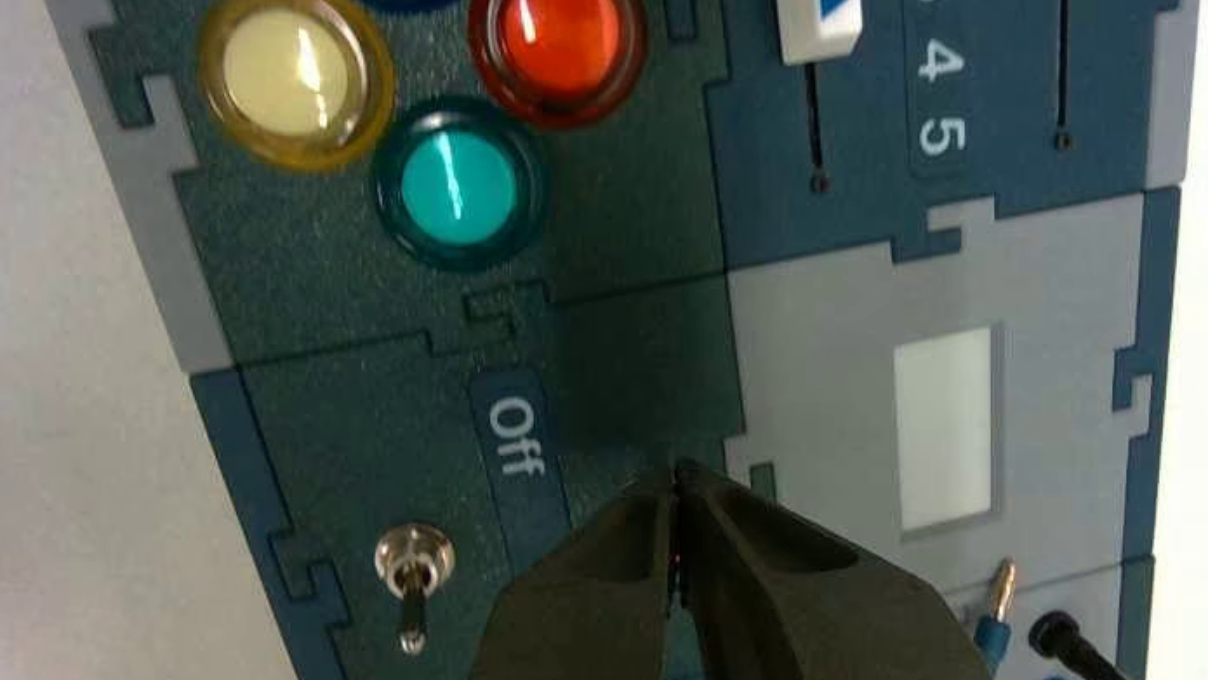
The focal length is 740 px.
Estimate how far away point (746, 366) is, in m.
0.159
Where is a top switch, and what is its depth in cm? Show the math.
Location: (805, 26)
Edges: (777, 8), (860, 0)
Span in the image = √((860 − 777)² + (8 − 0)²) = 83 px
Real span ≈ 1.4 cm
Distance from the camera = focal length × real span / span in the image = 740 × 1.4 / 83 = 12.5 cm
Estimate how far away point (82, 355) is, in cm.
13.8
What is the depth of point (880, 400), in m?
0.168
